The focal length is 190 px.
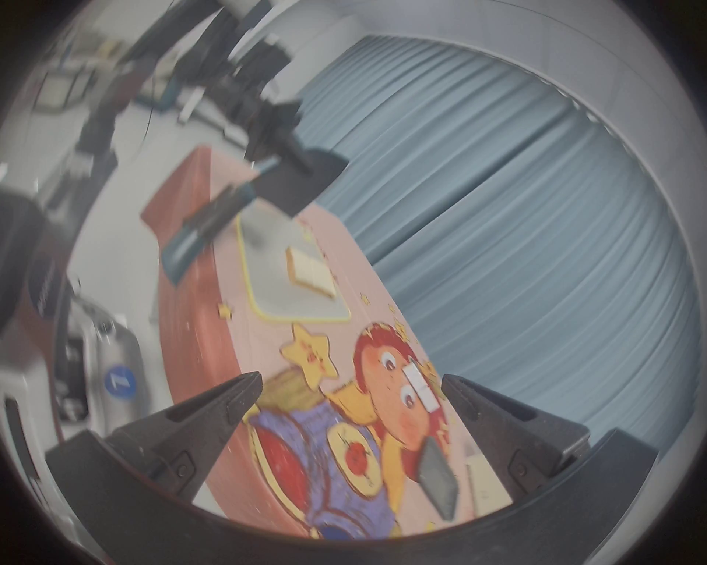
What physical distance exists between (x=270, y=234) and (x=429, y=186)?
1158mm

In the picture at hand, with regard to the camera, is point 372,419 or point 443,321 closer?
point 372,419

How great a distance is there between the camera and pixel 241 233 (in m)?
0.244

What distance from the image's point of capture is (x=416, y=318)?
1103 mm

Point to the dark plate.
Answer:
[439,479]

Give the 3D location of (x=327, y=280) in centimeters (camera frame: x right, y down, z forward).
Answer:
(-4.5, -0.3, 33.8)

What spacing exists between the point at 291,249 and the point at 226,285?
14.0 centimetres

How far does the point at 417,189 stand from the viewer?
1147mm

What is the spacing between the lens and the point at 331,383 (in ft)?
0.709

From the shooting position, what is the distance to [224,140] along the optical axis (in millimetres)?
2103

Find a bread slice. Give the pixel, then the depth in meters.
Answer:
(312, 272), 0.311 meters

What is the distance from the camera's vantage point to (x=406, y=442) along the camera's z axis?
24.3cm

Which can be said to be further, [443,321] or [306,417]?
[443,321]

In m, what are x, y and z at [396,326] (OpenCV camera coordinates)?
(0.122, 0.126, 0.525)

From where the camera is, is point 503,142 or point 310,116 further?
point 310,116

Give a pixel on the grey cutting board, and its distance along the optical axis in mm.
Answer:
(284, 302), 237 mm

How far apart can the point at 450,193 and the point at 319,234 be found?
3.222 feet

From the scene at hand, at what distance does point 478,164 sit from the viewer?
0.952 metres

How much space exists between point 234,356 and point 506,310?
1179mm

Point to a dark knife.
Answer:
(291, 173)

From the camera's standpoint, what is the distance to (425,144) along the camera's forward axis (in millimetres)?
1136
